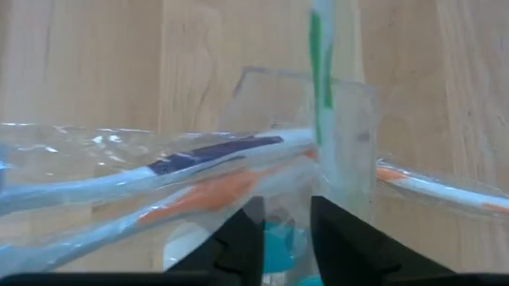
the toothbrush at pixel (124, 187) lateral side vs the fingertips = Left.
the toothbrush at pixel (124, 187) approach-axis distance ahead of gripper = 8.6 centimetres.
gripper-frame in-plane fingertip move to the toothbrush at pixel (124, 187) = Left: 9.8 centimetres; down: 3.5 centimetres.
